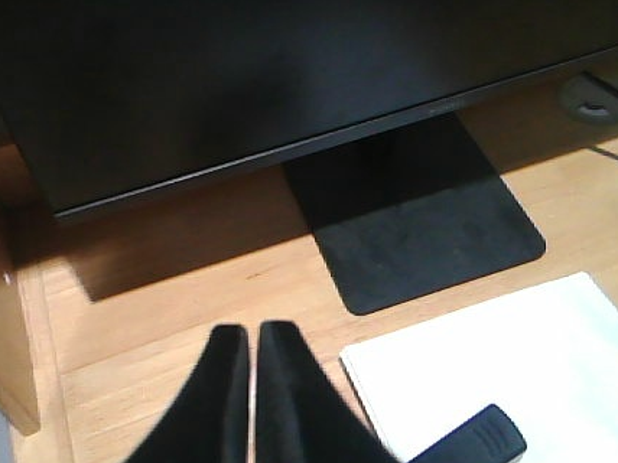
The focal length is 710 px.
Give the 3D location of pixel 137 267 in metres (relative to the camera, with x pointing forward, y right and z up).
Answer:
(0.605, -0.147, -0.031)

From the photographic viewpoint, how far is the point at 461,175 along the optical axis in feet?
2.06

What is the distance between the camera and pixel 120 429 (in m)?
0.52

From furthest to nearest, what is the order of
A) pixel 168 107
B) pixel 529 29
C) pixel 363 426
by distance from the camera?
pixel 529 29, pixel 168 107, pixel 363 426

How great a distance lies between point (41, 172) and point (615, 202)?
454 mm

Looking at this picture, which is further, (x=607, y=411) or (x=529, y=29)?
(x=607, y=411)

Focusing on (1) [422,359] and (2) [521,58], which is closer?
(2) [521,58]

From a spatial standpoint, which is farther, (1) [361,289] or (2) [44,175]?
(1) [361,289]

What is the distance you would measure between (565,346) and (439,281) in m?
0.10

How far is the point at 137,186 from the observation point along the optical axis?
0.46 m

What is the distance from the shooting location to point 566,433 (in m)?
0.50

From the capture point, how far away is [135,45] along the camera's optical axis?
375 mm

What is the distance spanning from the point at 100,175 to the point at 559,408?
34.5 centimetres

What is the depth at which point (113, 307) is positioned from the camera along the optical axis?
578 millimetres

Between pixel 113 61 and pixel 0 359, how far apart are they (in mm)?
237

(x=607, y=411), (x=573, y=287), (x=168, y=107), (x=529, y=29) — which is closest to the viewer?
(x=168, y=107)

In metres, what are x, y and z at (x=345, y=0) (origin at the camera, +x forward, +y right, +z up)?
(0.402, 0.021, 0.131)

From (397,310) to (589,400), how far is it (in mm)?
142

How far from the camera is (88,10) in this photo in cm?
34.9

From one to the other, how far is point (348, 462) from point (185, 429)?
0.02 m

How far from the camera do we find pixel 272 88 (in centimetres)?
43.6

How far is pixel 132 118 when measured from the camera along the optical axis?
1.368ft

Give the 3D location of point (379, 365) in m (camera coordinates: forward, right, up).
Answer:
(0.536, 0.051, -0.098)
